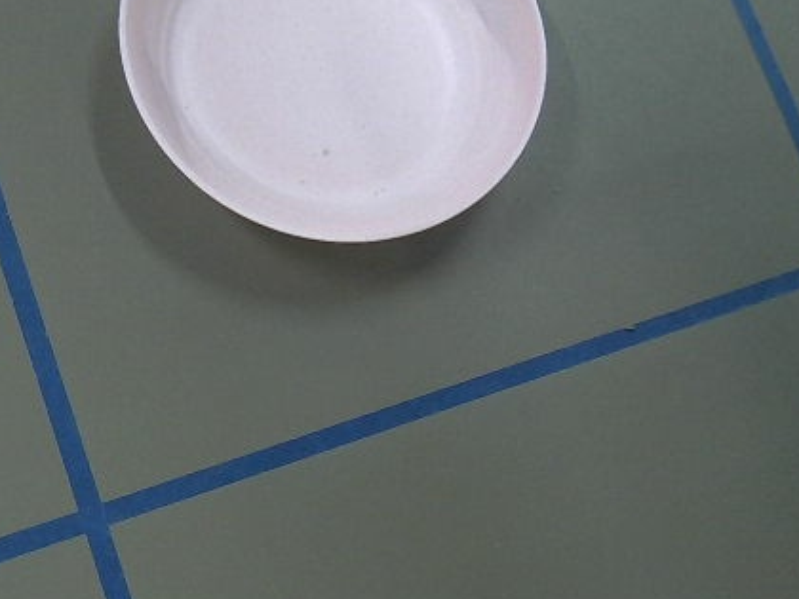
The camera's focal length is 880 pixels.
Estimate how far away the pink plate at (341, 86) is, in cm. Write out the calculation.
Physical span ~ 19.2 cm
Opposite edges: (132, 90), (543, 90)
Span in pixels = 543 - 132 = 411 px
Depth = focal length * physical span / span in pixels = 880 * 19.2 / 411 = 41.1 cm
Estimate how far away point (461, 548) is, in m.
0.405
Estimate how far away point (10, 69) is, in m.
0.412
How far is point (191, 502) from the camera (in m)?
0.391
